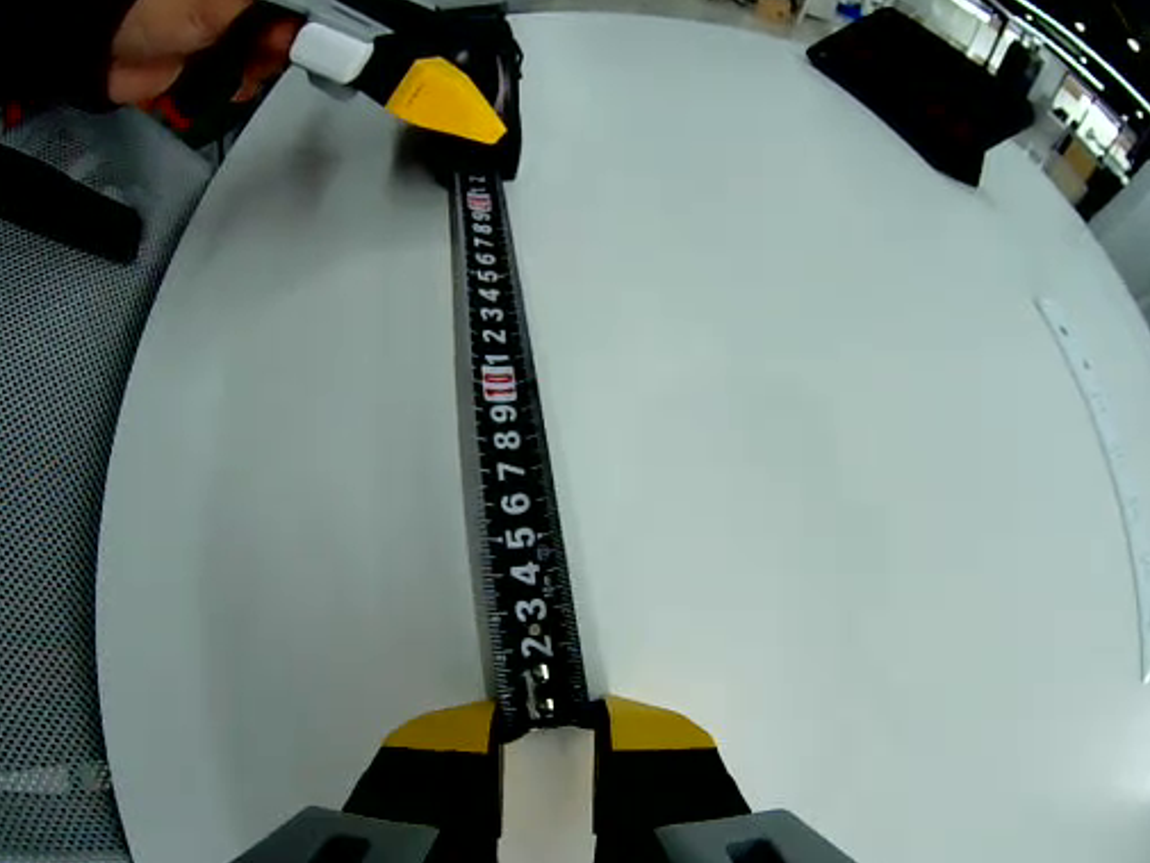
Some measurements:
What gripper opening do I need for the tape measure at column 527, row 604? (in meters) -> 0.022 m.
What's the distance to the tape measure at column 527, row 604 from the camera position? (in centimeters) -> 11.4 cm.
